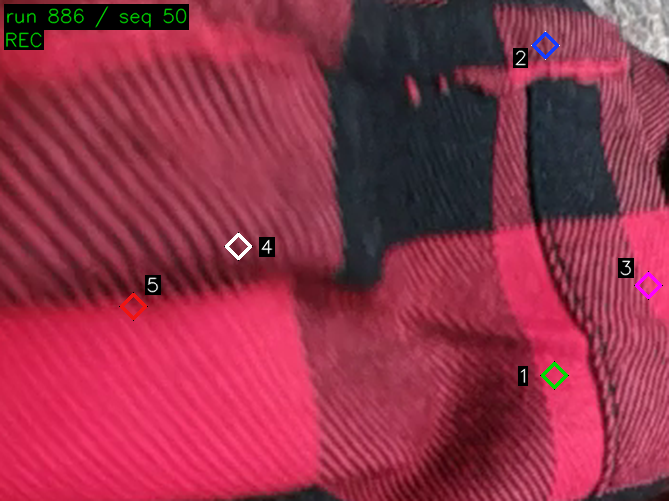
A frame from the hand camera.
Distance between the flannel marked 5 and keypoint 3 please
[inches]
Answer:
2.8 inches
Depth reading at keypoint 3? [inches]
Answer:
3.4 inches
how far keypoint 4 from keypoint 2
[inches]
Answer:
2.2 inches
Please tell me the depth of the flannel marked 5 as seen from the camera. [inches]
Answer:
2.1 inches
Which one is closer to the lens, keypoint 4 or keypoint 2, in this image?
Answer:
keypoint 4
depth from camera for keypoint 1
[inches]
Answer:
3.0 inches
